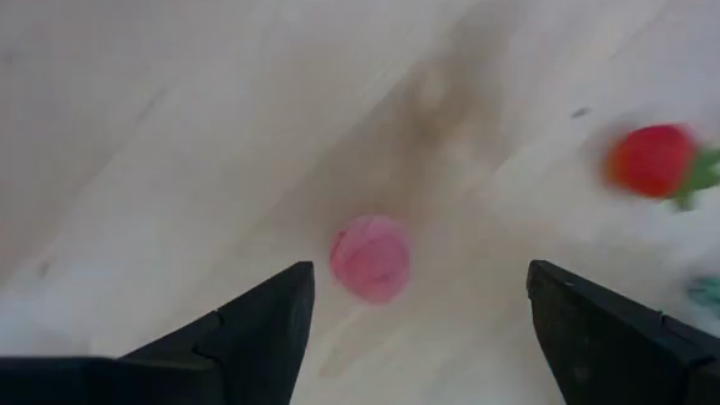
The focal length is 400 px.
(1) What's the depth to the surface at x=57, y=29 in cm?
Solution: Roughly 11.7cm.
(2) how far away is the surface at x=161, y=172 from the camera in this shot
[cm]
Solution: Roughly 13.0cm.
(3) Using depth, how far is the surface at x=57, y=29 from the surface at x=161, y=172 in cm?
Solution: Roughly 4.8cm.
